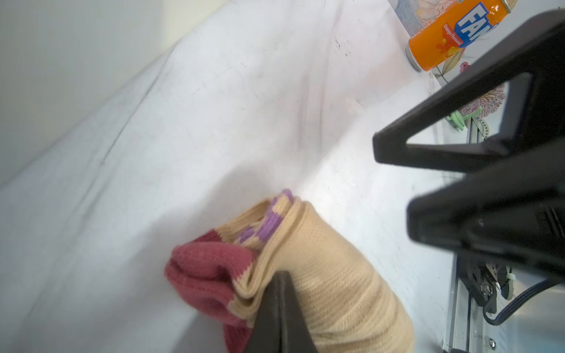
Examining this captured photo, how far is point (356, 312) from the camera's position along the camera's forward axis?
0.084m

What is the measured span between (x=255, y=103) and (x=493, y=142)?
0.469 feet

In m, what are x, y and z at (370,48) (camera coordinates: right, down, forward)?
(0.131, -0.167, 0.287)

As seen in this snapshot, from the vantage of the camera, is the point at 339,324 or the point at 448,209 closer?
the point at 448,209

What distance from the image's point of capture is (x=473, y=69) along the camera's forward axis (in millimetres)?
83

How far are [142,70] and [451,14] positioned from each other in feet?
1.377

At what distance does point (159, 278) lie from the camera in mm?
94

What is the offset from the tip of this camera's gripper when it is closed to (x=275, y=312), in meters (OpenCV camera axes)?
(-0.001, -0.005, -0.025)

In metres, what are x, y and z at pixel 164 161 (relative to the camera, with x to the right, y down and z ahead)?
(-0.063, -0.005, 0.109)

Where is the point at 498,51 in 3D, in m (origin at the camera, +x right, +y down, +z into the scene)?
(0.089, -0.046, 0.081)

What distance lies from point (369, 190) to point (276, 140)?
0.107 metres

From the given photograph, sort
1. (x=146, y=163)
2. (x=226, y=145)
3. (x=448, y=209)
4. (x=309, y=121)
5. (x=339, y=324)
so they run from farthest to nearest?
(x=309, y=121) → (x=226, y=145) → (x=146, y=163) → (x=339, y=324) → (x=448, y=209)

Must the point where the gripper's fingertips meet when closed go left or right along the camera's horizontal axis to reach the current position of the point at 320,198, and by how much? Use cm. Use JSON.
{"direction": "right", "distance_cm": 3.3}

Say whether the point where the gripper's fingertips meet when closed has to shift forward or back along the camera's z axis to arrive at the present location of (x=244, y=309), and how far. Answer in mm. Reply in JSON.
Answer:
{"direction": "back", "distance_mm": 18}

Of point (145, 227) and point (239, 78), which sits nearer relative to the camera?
point (145, 227)

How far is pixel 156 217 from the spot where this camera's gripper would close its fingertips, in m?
0.069

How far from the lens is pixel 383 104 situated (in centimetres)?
26.0

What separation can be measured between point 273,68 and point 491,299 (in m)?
0.356

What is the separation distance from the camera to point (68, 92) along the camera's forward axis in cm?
7.9

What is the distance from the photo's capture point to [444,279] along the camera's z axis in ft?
0.723

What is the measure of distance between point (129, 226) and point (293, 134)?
0.120 m

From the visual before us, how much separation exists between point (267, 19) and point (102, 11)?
0.493 feet

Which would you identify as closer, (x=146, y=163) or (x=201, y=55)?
(x=146, y=163)

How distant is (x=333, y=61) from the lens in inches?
8.95

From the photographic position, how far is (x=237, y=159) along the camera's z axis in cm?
13.1

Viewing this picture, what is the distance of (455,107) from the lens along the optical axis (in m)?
0.085

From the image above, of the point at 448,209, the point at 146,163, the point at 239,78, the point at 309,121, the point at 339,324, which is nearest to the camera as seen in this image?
the point at 448,209
